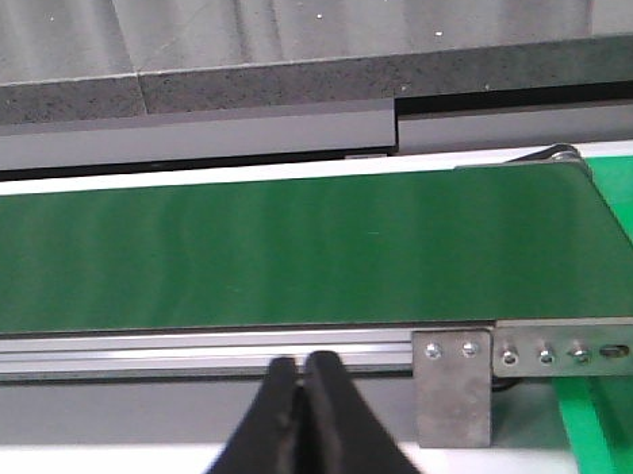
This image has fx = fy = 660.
Please report the distance between the lens and the spot at pixel <130, 219>. Use cm. No need to be exact. Just the number.
Answer:
40
Which one's further back, the spot at pixel <50, 72> or the spot at pixel <148, 447>?
Answer:
spot at pixel <50, 72>
The spot at pixel <207, 107> is how far from the camera in cm? No need to be exact. Just the number.
Answer:
58
Okay, the spot at pixel <361, 288> versus the spot at pixel <71, 88>: which one's closer to the camera?
Answer:
spot at pixel <361, 288>
How much distance separates the camera from the spot at pixel <451, 473> in cm? No need to be exact. Just the number.
Answer:
31
If I drew a straight line from the spot at pixel <451, 473> to the spot at pixel <130, 219>, how long would it be in cm? No need to be exact. Just the number.
Answer:
23
